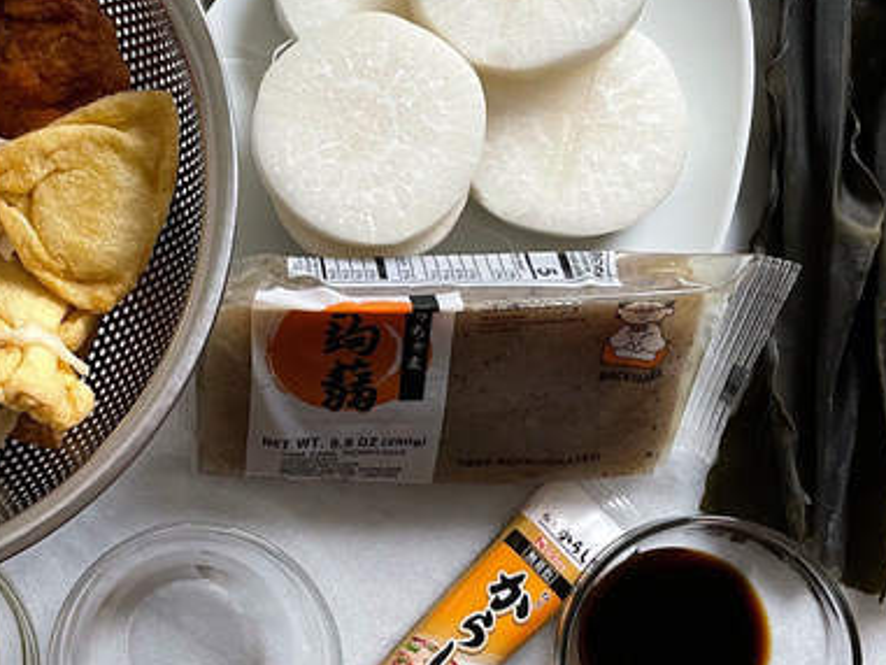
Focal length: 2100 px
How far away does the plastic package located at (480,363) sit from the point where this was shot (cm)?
56.9 centimetres
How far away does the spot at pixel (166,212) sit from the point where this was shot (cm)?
51.6 centimetres
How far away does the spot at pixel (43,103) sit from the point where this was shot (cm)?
52.2 centimetres
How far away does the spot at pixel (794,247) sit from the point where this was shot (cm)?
58.8 centimetres
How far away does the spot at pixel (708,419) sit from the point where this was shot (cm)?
58.9 centimetres
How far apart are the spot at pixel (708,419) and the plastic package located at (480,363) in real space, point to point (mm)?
72 millimetres
